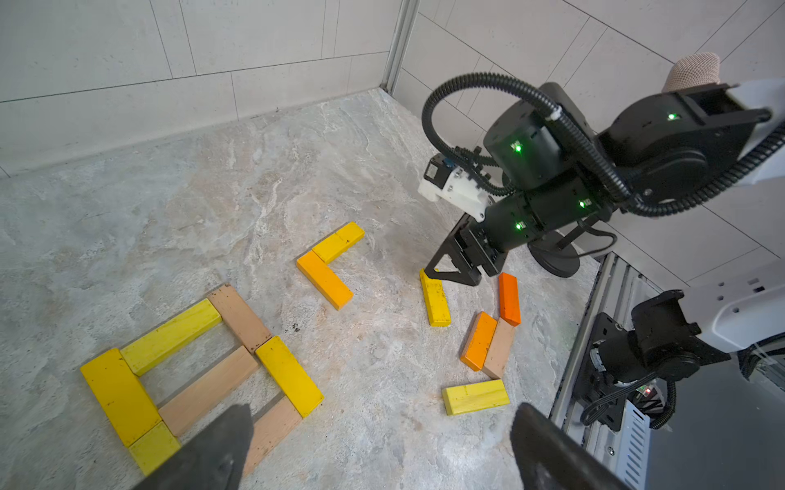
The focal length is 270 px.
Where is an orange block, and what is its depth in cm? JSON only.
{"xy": [483, 327], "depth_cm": 41.5}
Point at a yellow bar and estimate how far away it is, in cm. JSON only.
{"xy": [118, 390], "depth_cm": 26.0}
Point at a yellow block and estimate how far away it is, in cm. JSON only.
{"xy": [164, 341], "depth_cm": 29.1}
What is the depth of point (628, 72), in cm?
51.5
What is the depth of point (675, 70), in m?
0.348
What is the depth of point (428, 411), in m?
0.340
